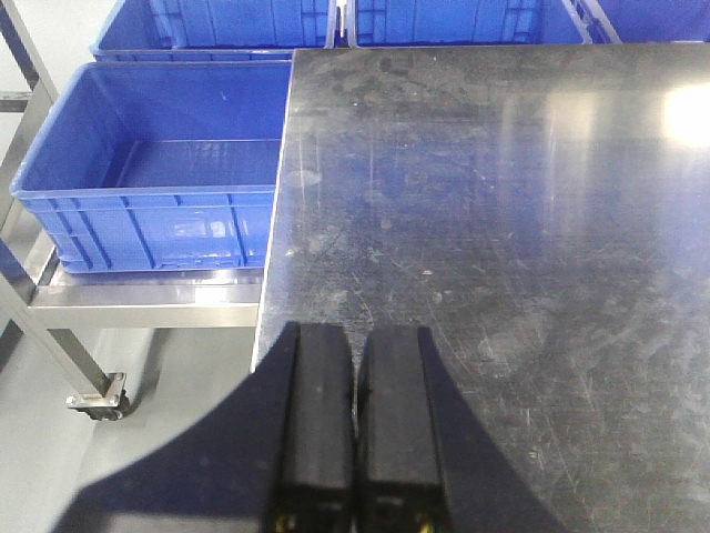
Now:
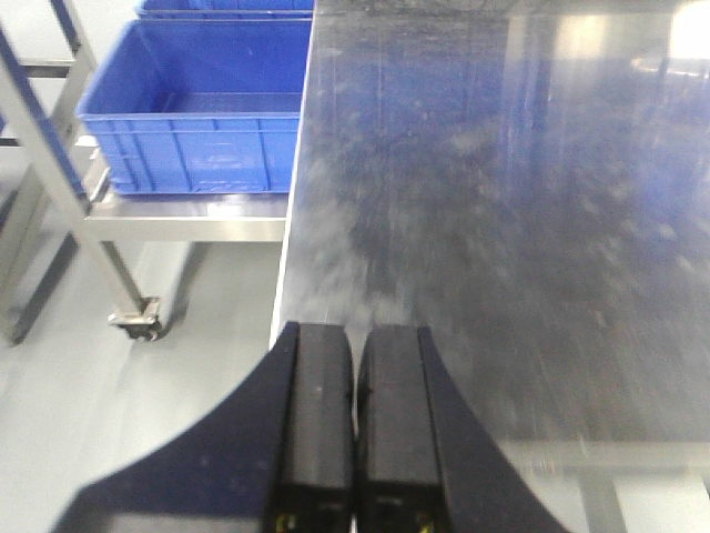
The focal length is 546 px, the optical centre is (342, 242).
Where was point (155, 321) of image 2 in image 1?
[120, 402]
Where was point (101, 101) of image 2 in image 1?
[45, 167]
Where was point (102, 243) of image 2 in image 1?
[51, 330]
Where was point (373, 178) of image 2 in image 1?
hidden
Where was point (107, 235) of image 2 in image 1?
[55, 323]
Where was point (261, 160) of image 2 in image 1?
[233, 233]
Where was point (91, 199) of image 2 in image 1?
[36, 280]
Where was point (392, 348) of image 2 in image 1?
on the gripper
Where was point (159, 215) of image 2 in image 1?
[115, 301]
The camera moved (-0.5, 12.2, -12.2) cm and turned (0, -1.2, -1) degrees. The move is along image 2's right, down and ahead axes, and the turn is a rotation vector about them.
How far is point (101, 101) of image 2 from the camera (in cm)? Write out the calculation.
In image 1: (45, 167)
Lens distortion: small
With the camera's turn undone = (45, 167) rotated by (0, 1.2, 1) degrees = (61, 163)
Shift in y = 163 - 101 = 62 px
Pixels from centre = 163 - 242 = -79 px
Depth = (focal length * move down - pixels from centre * move ahead) / shift = (546 * 12.2 - (-79) * (-12.2)) / 62 = (6661.2 - 963.8) / 62 = 5697.4 / 62 = 91.9 cm
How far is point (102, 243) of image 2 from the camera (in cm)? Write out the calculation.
In image 1: (51, 330)
Lens distortion: small
With the camera's turn undone = (51, 330) rotated by (0, 1.2, 1) degrees = (64, 324)
Shift in y = 324 - 243 = 81 px
Pixels from centre = 324 - 242 = 82 px
Depth = (focal length * move down - pixels from centre * move ahead) / shift = (546 * 12.2 - 82 * (-12.2)) / 81 = (6661.2 - (-1000.4)) / 81 = 7661.6 / 81 = 94.6 cm
